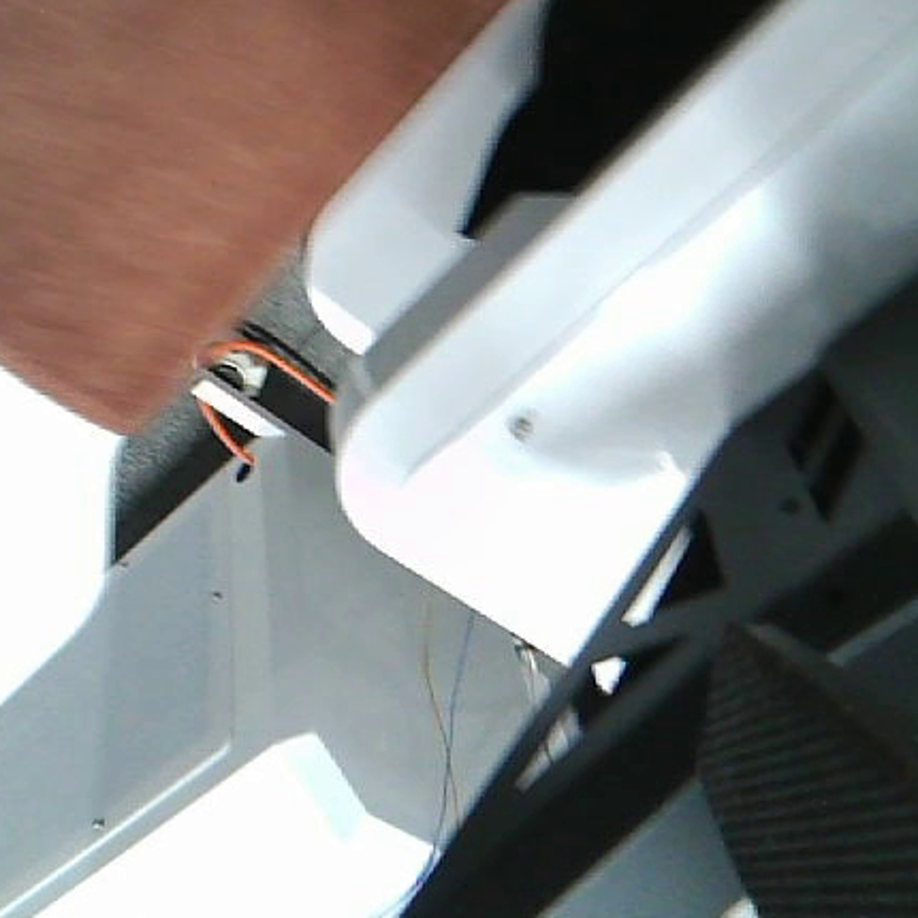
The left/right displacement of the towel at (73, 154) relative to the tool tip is 4 centimeters left.
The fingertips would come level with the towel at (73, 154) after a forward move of 7 centimeters.
